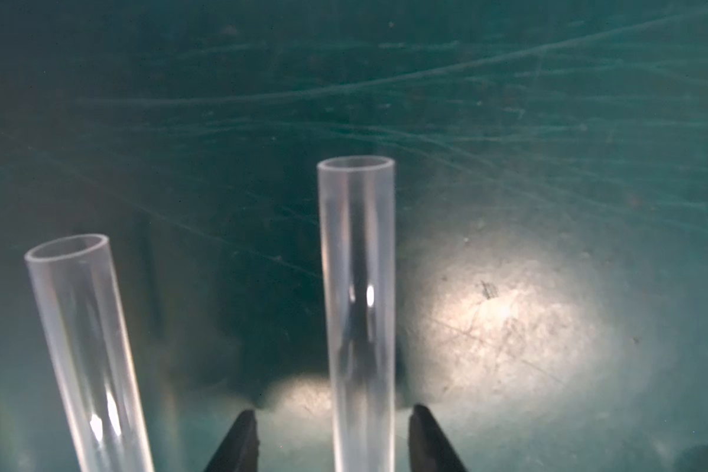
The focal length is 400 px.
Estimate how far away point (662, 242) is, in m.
0.091
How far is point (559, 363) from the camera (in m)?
0.099
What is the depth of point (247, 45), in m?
0.083
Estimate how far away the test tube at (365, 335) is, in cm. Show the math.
True span ≈ 1.6 cm
Edge pixels: (327, 335), (395, 335)
Apparent span = 395 - 327 = 68 px
Distance = focal length * true span / apparent span = 400 * 1.6 / 68 = 9.4 cm
